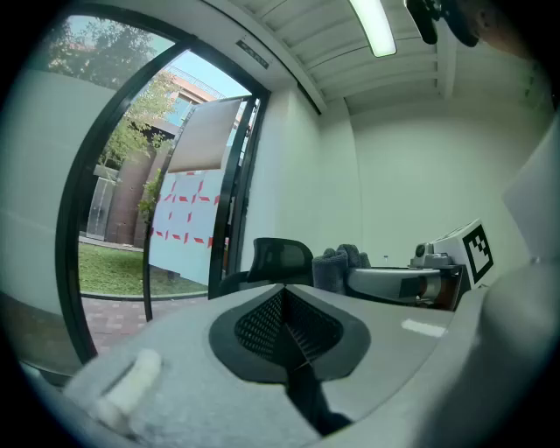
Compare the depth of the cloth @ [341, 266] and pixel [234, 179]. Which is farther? pixel [234, 179]
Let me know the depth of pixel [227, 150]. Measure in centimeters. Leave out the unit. 89.8
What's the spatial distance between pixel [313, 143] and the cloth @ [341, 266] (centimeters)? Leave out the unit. 133.7
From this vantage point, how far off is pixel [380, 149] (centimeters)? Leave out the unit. 108.1
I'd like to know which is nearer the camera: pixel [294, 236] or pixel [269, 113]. pixel [294, 236]
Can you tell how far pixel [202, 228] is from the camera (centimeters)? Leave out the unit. 83.7
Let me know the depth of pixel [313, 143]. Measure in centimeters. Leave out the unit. 115.8
